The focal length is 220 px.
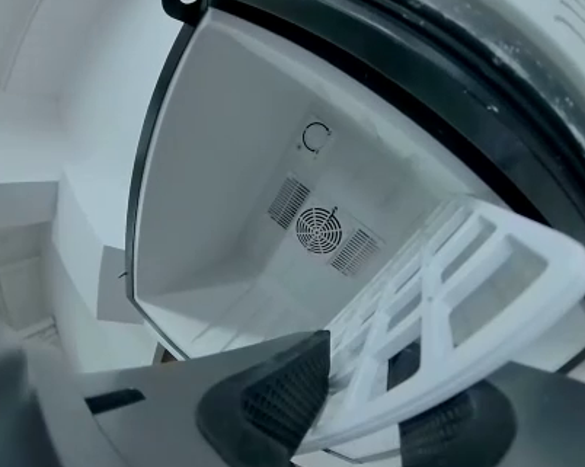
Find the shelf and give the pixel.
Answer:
(456, 298)

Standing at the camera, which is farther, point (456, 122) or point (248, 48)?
point (248, 48)

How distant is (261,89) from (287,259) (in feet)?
0.916

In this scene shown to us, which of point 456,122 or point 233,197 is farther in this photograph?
point 233,197

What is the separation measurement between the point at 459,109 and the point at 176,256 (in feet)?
1.186

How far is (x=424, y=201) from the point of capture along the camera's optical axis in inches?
10.82

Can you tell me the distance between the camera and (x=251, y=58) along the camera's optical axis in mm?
177

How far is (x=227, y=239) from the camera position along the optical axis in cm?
41.5

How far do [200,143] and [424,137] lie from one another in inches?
8.42

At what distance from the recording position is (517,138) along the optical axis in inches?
1.74

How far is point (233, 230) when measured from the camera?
41.1 centimetres

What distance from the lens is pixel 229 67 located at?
17.4cm

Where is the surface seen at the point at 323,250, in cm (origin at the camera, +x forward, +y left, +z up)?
(37.0, -5.2, -3.0)

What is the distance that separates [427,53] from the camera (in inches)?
1.99

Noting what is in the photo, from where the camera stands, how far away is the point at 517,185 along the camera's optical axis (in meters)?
0.060

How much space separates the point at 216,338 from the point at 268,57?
0.353 metres

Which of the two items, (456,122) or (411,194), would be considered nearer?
(456,122)

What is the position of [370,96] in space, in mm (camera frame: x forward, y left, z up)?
(98, -37, 72)
